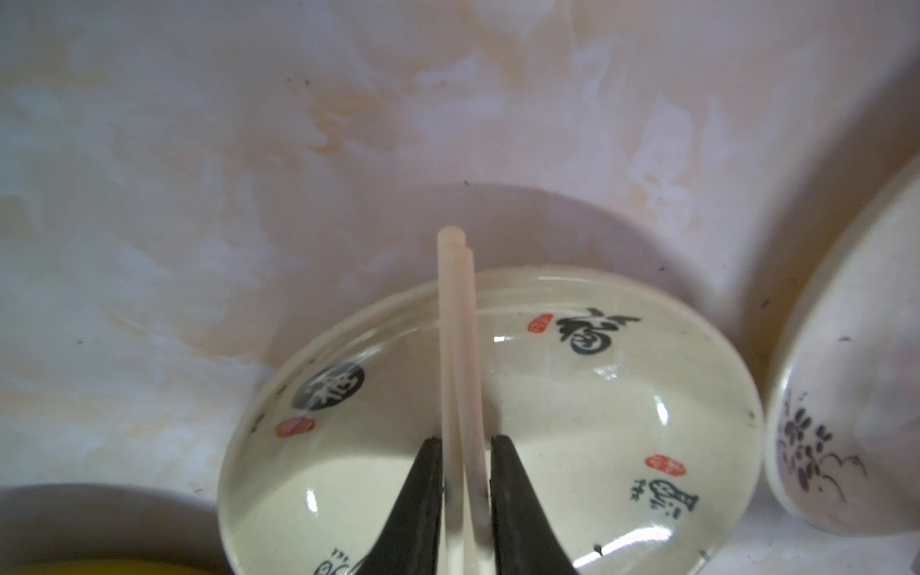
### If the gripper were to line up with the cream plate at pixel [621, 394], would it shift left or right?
Right.

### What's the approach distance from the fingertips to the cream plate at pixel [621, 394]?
About 0.9 cm.

